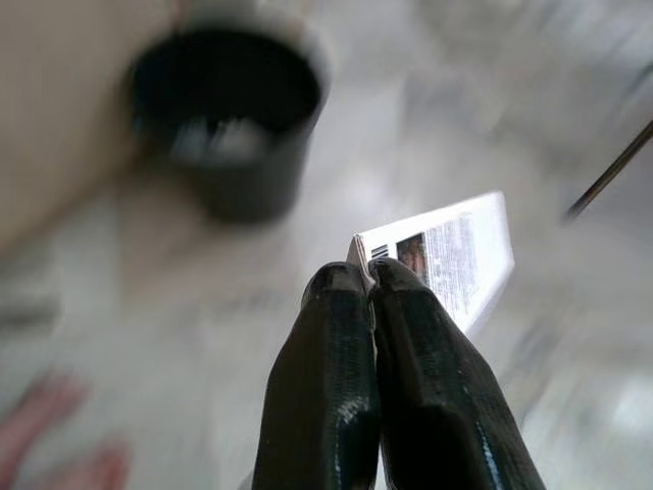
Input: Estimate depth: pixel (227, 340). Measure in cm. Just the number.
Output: 75.9
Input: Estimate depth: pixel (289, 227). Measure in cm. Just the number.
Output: 86.0
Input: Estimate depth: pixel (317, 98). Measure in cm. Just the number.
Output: 70.3
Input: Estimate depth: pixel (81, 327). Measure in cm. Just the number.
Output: 76.4
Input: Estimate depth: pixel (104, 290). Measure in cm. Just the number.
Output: 78.7
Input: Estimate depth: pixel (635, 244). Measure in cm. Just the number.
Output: 90.9
